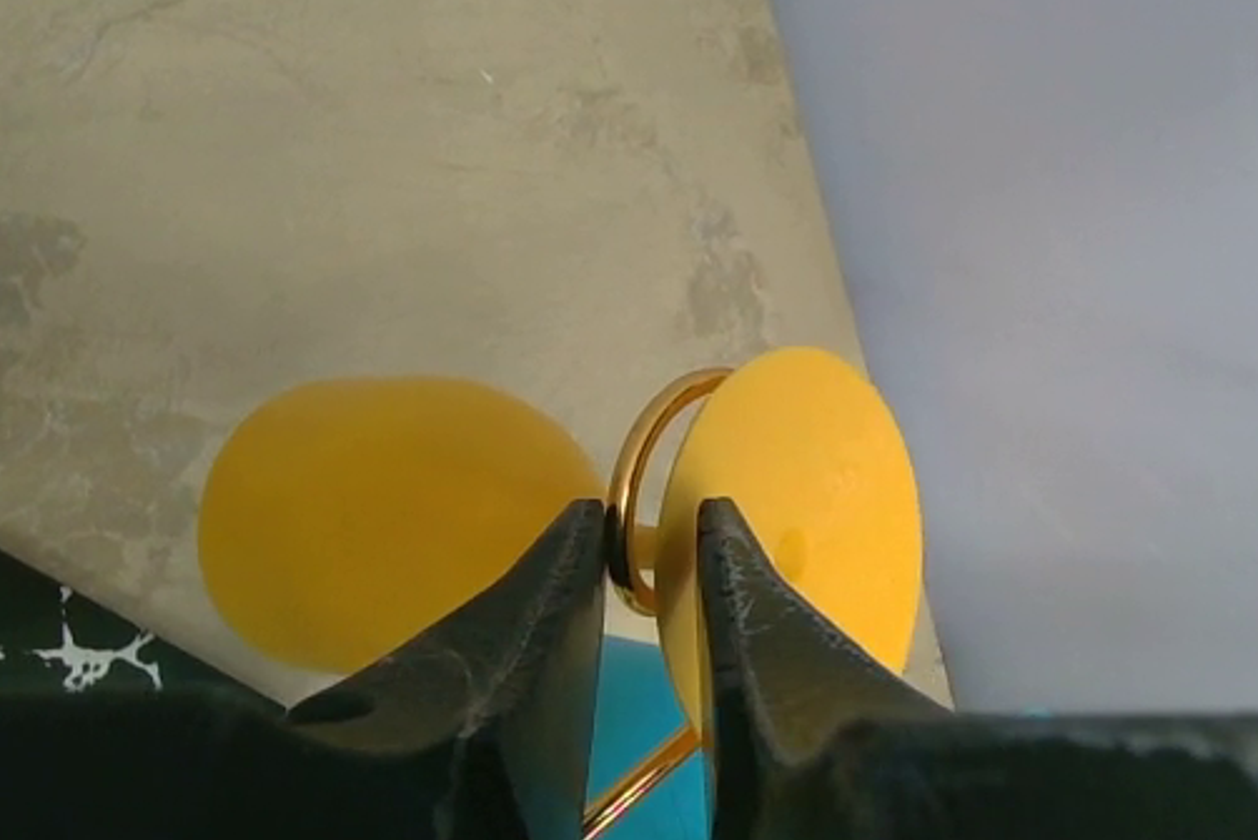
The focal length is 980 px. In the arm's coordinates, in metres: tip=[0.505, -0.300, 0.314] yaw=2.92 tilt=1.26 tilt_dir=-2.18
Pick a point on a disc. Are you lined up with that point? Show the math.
Disc: at (798, 440)
Spot straight below the gripper: (53, 562)
Offset right in the image ≈ 0.032 m
Offset up in the image ≈ 0.015 m
Image right, in the arm's axes = (cos(yaw), sin(yaw)) = (cos(2.92), sin(2.92)) = (-0.976, 0.220)
Image up, in the arm's axes = (-sin(yaw), cos(yaw)) = (-0.220, -0.976)
Move = offset right * image right + offset up * image up = 0.032 * (-0.976, 0.220) + 0.015 * (-0.220, -0.976) = (-0.035, -0.008) m
New position = tip + move = (0.505, -0.300) + (-0.035, -0.008) = (0.470, -0.308) m
Length of the move = sqrt((-0.035)^2 + (-0.008)^2) = 0.036 m
Lined up (within 0.02 m)? 0.036 >= 0.02, so no
